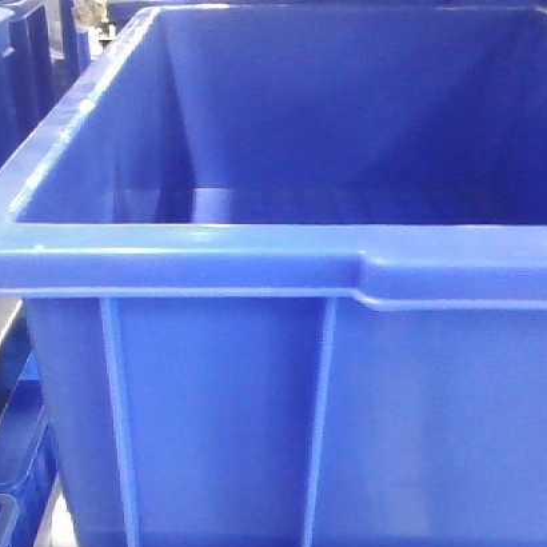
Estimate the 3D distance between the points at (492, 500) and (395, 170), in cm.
44.9
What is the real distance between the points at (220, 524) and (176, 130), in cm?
45.6
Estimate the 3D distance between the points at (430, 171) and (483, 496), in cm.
45.7
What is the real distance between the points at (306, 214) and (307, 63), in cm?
13.5
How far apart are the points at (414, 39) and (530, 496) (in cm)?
46.7
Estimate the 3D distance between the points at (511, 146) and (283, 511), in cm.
47.4
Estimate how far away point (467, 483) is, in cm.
24.4
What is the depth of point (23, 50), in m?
0.625
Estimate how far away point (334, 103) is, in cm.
60.9
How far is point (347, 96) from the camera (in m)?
0.606
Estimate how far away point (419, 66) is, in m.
0.594
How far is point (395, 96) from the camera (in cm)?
60.6
